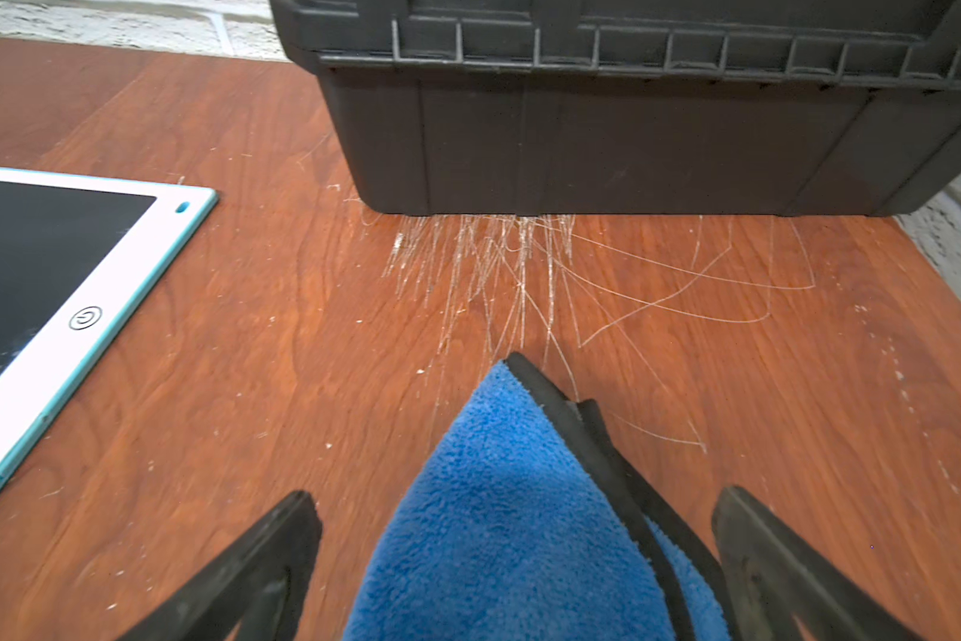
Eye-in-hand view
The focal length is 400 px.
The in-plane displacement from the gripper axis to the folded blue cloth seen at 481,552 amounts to 0.014 m left and 0.044 m down.
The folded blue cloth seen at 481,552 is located 0.050 m from the end effector's fingertips.
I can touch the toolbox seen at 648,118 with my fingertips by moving 0.060 m right, 0.068 m up and 0.147 m forward.
